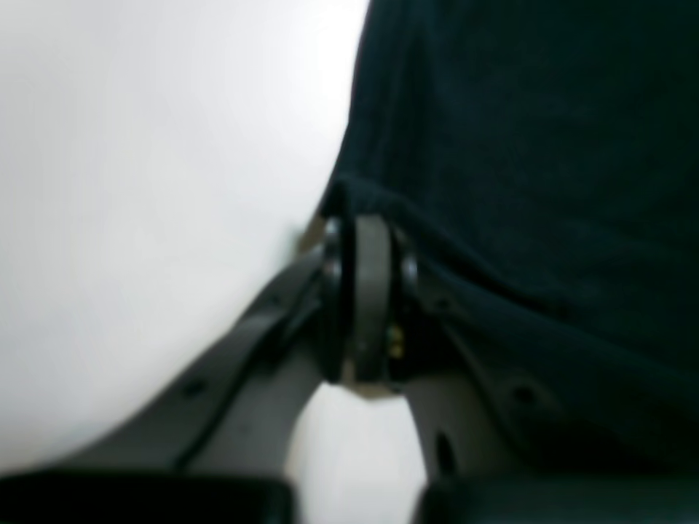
Q1. From this vantage point, how far off is the spot at pixel (558, 188)?
a: 73 millimeters
b: 171 millimeters
c: 112 millimeters
A1. b

Q2. The shirt at pixel (576, 182) and the tabletop at pixel (67, 182): which one is nearer to the camera?
a: the shirt
b: the tabletop
A2. b

Q3. Could you tell me how far apart the tabletop at pixel (67, 182) and the shirt at pixel (576, 182) really are?
a: 425 millimeters
b: 891 millimeters
c: 203 millimeters
d: 97 millimeters
A3. c

Q4. Quick one: depth of the spot at pixel (223, 51)?
a: 145 millimeters
b: 209 millimeters
A4. a

Q5. Depth ordering question: the spot at pixel (346, 94) in front of the spot at pixel (681, 374) relative to the camera?
a: Yes
b: No
A5. a

Q6. Estimate the true distance between the spot at pixel (609, 188) and the spot at pixel (326, 402).
a: 609 millimeters
b: 158 millimeters
c: 388 millimeters
d: 248 millimeters
A6. b

Q7. At what distance from the camera does the spot at pixel (309, 138) appear?
a: 75 millimeters
b: 154 millimeters
A7. b

Q8. How far away does the spot at pixel (326, 402) sit from the point where this was shot?
a: 169 millimeters
b: 261 millimeters
A8. a

